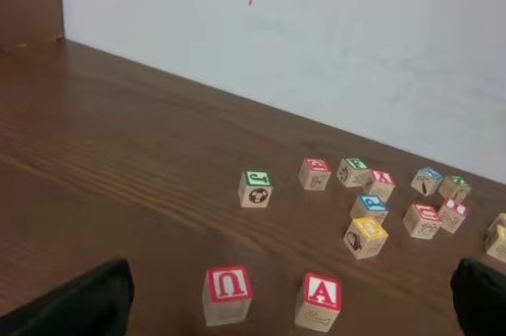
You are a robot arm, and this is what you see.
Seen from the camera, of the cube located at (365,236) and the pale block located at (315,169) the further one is the pale block.
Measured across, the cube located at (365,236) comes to 1.7 inches.
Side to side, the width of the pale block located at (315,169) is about 1.6 inches.
